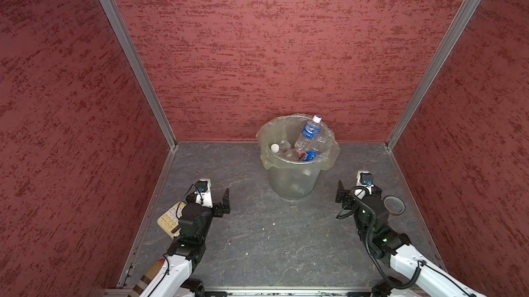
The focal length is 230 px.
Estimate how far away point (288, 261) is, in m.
0.852
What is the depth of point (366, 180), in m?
0.657
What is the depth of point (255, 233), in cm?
92.4
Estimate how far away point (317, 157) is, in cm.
80.1
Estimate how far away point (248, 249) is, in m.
0.881
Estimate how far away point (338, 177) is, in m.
1.103
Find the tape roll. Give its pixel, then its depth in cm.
(393, 205), 100.3 cm
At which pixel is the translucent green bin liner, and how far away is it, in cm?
(294, 140), 97.0 cm
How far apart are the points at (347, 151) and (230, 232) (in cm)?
72.3
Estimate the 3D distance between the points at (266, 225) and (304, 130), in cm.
41.8
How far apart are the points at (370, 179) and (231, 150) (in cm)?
75.3
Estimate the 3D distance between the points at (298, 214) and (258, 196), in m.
0.198
